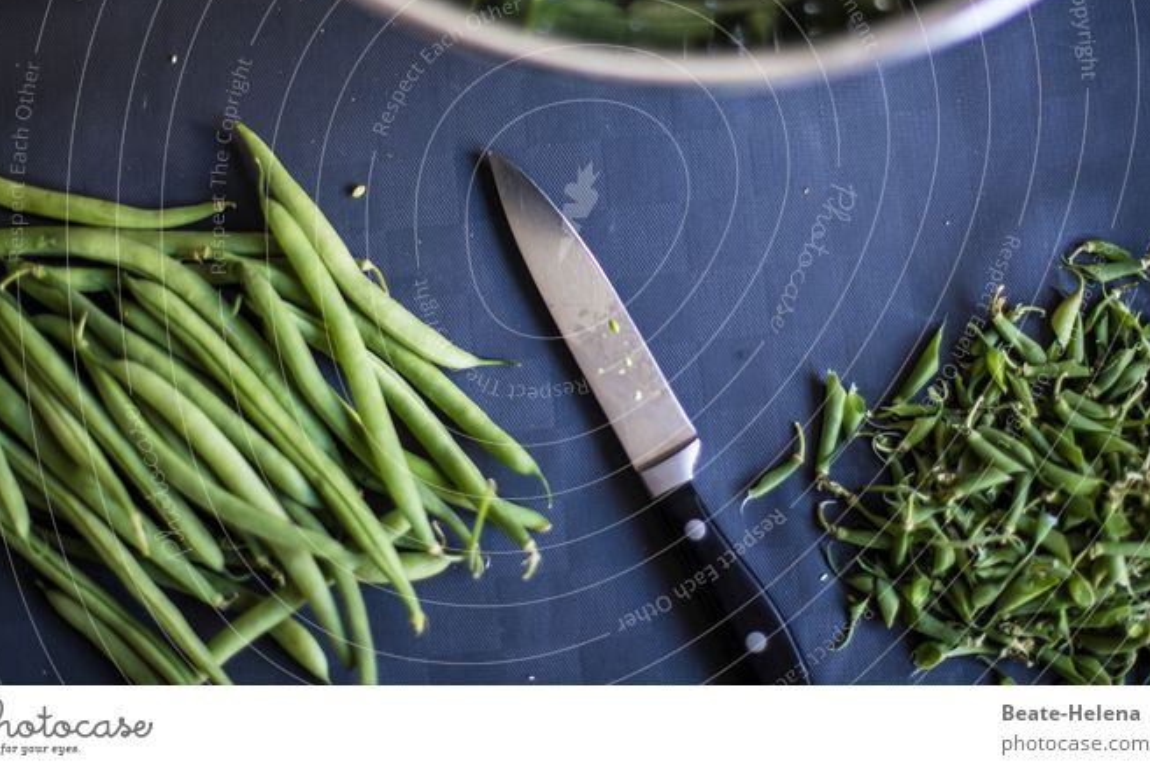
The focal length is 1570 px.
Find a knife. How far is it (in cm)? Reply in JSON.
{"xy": [644, 419], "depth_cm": 48.4}
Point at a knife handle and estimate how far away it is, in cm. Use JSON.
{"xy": [733, 591], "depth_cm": 47.9}
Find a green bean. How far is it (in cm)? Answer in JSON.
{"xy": [86, 241], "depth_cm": 46.6}
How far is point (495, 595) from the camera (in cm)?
48.0
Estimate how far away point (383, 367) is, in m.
0.473
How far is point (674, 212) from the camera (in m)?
0.496
